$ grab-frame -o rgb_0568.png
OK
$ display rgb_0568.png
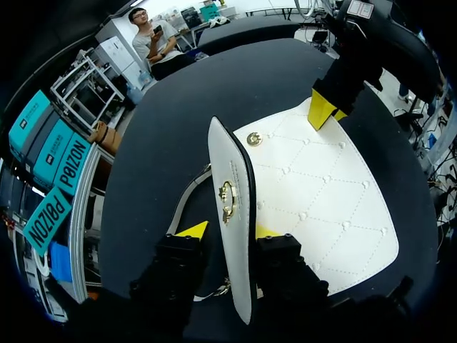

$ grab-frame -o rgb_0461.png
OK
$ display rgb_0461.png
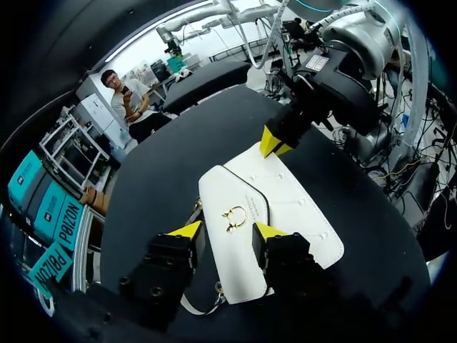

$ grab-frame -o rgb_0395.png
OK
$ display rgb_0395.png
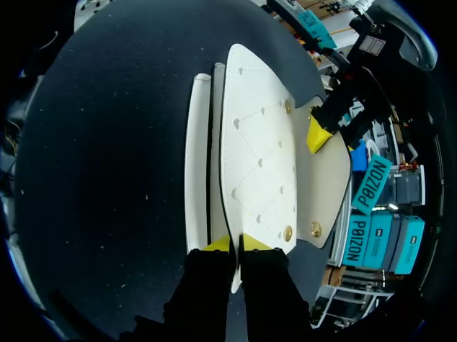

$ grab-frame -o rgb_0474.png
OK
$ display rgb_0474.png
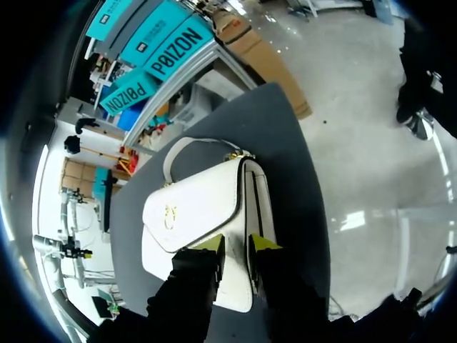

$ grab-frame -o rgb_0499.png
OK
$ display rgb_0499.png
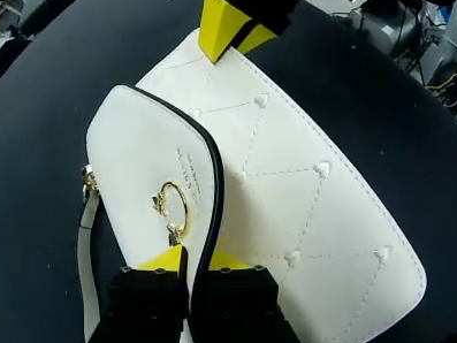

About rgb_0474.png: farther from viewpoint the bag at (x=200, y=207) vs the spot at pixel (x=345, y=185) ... The spot at pixel (x=345, y=185).
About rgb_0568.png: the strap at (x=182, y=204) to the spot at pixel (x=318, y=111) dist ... 8.1 inches.
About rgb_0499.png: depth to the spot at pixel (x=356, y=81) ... 6.6 inches.
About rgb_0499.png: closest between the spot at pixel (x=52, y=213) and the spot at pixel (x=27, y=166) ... The spot at pixel (x=52, y=213).
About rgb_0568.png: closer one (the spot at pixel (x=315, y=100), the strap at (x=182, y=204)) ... The spot at pixel (x=315, y=100).
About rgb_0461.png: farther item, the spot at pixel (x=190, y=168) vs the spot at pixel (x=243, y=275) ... The spot at pixel (x=190, y=168).
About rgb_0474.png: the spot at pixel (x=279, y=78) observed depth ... 23.6 inches.
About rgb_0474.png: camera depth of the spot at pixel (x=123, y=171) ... 117.6 inches.
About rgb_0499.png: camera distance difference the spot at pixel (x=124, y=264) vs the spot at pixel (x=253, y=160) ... 1.9 inches.
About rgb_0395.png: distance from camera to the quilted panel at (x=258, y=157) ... 4.8 inches.
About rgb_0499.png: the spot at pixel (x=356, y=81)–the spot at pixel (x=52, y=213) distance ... 11.9 inches.
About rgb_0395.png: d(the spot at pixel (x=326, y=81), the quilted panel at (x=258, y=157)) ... 126.1 inches.
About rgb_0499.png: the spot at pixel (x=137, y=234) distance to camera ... 5.3 inches.
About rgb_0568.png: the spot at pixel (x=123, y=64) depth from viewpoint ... 98.3 inches.
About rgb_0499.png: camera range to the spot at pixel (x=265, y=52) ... 7.7 inches.
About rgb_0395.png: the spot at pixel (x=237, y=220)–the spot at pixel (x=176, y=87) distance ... 5.4 inches.
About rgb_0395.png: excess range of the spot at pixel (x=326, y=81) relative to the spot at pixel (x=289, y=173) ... 76.6 inches.
